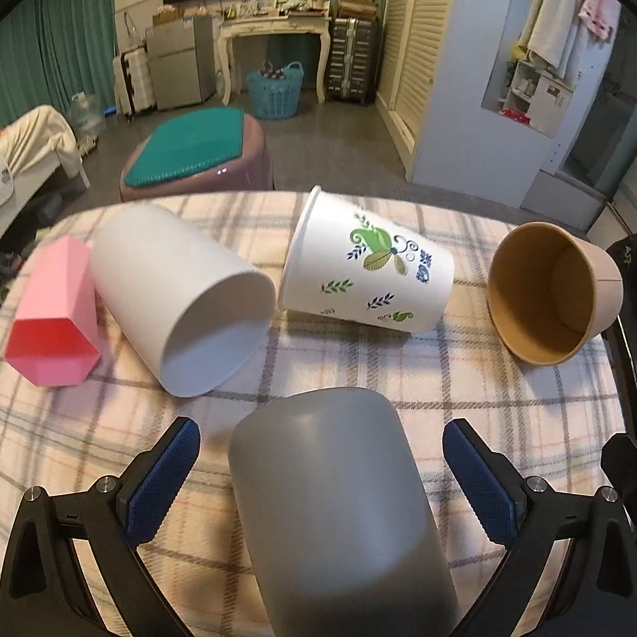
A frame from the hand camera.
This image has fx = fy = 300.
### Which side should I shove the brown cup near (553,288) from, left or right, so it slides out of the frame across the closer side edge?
left

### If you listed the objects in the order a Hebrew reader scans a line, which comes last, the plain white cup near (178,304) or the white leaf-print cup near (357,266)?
the plain white cup

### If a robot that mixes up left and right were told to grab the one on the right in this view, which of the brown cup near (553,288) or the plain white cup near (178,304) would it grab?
the plain white cup

